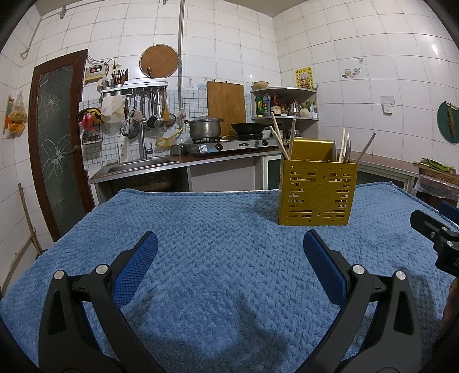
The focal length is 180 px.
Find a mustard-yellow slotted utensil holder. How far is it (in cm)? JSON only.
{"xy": [318, 195], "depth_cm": 30.0}
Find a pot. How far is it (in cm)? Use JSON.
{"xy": [205, 129], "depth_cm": 123.9}
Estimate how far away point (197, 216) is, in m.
0.38
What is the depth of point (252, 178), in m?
1.40
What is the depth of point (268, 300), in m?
0.17
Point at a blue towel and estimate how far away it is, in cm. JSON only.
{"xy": [217, 229], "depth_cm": 32.6}
